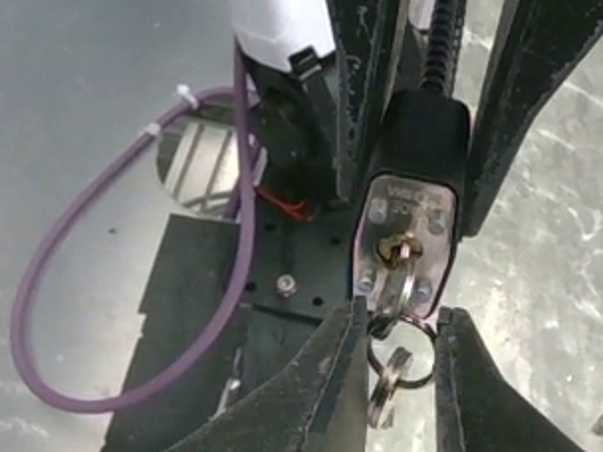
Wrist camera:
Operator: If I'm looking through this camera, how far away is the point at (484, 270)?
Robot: 52.0 cm
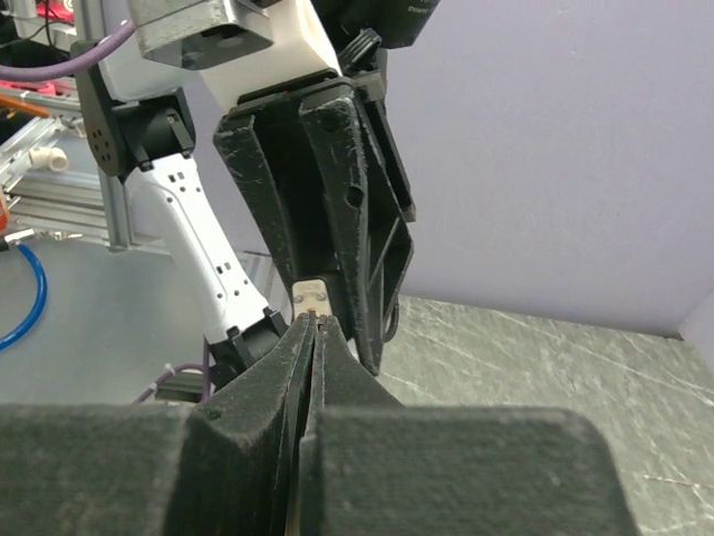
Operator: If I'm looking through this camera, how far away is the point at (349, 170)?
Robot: 20.5 cm
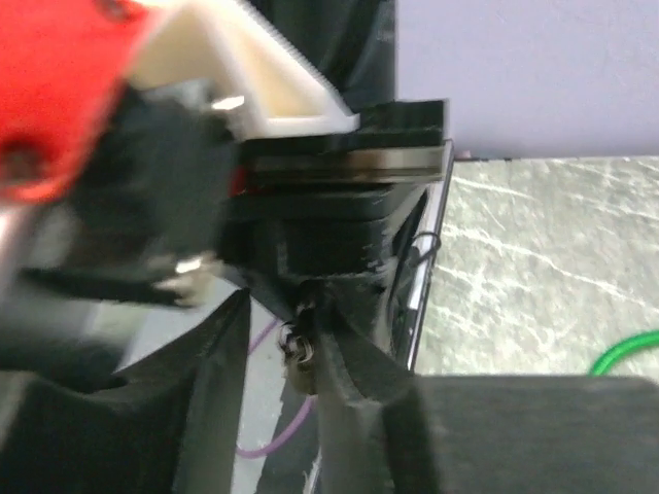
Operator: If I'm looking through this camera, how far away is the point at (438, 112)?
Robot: 9.1 cm
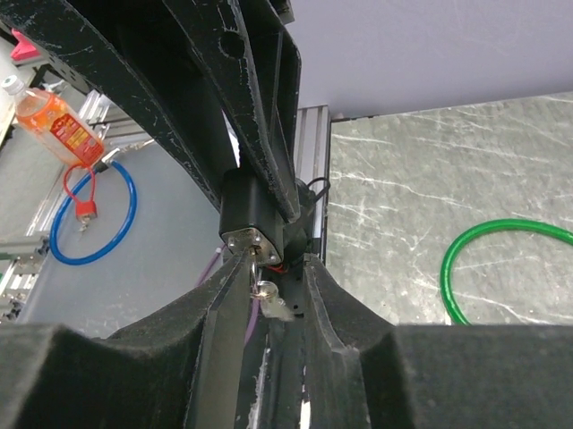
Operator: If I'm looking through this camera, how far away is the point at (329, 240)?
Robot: 56.5 cm
